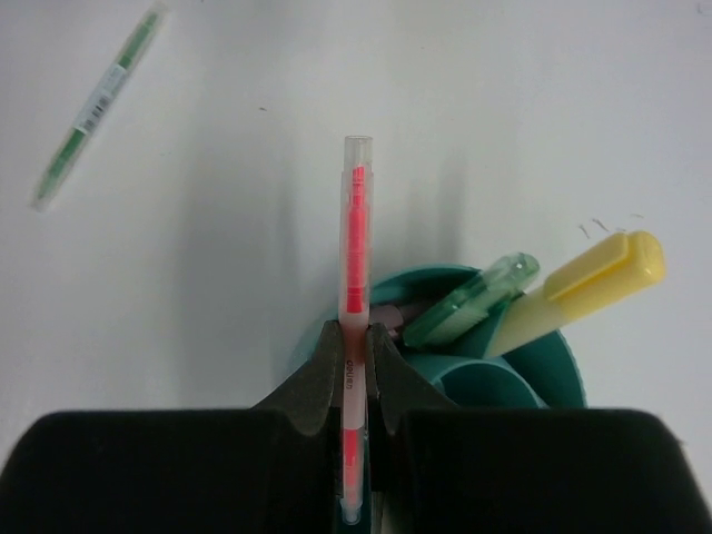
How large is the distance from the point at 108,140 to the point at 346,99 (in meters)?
0.16

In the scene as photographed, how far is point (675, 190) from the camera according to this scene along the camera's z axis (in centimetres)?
37.8

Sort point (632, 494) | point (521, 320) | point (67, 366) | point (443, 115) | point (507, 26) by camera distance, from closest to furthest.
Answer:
1. point (632, 494)
2. point (521, 320)
3. point (67, 366)
4. point (443, 115)
5. point (507, 26)

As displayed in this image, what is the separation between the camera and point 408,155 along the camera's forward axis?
31.5cm

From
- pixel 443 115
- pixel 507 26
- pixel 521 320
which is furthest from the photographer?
pixel 507 26

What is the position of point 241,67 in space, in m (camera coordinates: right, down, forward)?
(-0.082, -0.138, 0.292)

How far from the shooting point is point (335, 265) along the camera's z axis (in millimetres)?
289

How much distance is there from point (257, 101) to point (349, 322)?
0.689 ft

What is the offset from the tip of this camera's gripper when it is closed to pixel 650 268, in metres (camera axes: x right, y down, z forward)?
(0.104, -0.023, 0.005)

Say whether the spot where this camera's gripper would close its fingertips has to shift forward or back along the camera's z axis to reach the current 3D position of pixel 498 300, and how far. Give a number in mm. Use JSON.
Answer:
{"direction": "forward", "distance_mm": 56}

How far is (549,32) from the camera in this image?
365mm

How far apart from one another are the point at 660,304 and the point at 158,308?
0.38 meters

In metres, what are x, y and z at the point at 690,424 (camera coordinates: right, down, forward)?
(0.261, 0.122, 0.346)

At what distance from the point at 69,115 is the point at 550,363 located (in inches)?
12.24

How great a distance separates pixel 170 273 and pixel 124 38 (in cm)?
15.4

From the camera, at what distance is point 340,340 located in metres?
0.13

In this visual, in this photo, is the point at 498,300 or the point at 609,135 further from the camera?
the point at 609,135

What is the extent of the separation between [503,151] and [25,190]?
318mm

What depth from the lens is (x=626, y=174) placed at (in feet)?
1.20

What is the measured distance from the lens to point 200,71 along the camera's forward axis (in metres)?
0.28

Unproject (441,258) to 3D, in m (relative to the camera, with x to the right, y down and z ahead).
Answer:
(0.054, -0.010, 0.310)

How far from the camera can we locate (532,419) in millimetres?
34

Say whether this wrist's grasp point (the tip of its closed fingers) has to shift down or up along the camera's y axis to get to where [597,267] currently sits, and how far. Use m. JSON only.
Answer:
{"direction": "up", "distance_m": 0.023}

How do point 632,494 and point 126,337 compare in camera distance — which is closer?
point 632,494

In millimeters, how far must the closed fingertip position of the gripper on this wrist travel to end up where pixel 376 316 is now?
81

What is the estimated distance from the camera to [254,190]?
11.11 inches
